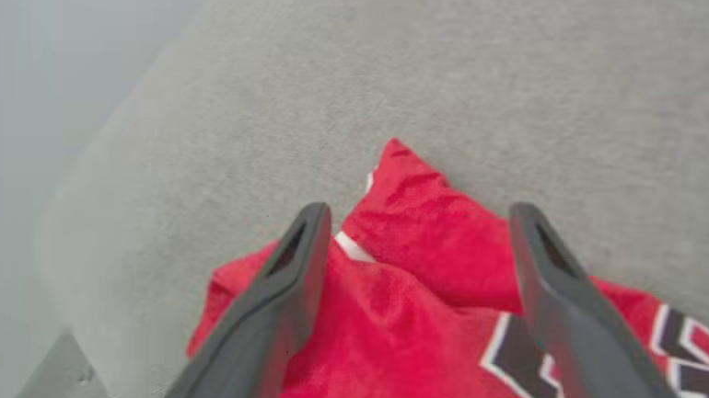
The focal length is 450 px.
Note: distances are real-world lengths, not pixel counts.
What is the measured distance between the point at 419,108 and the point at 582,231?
4.95 inches

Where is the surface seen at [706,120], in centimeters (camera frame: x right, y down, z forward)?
(14.4, -3.2, 16.6)

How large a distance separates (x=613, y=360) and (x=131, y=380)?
0.312 meters

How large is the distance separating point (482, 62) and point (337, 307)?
0.540 feet

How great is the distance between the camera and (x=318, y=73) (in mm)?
352

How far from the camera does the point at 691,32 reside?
0.615 feet

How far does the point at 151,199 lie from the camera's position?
41.2 centimetres

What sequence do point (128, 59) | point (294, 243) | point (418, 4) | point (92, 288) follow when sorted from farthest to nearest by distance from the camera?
point (128, 59)
point (92, 288)
point (418, 4)
point (294, 243)

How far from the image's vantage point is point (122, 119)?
0.563 meters

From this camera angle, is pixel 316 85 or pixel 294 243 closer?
pixel 294 243

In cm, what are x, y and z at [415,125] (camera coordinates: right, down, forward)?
(3.6, -4.4, 26.1)

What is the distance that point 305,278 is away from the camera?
0.088m

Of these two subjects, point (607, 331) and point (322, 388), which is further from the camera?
point (322, 388)

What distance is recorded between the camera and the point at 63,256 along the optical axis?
465 millimetres

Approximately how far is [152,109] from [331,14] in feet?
0.809

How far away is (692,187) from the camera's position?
15.8 centimetres

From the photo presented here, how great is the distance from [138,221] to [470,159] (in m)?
0.305

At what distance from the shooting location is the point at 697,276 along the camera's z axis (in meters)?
0.146

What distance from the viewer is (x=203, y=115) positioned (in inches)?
17.00

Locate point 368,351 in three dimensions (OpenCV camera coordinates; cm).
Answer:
(0.6, 5.7, 17.0)

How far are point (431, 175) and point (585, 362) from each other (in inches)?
6.00

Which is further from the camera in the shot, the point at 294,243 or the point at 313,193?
the point at 313,193

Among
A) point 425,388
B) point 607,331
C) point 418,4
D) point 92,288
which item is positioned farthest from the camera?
point 92,288
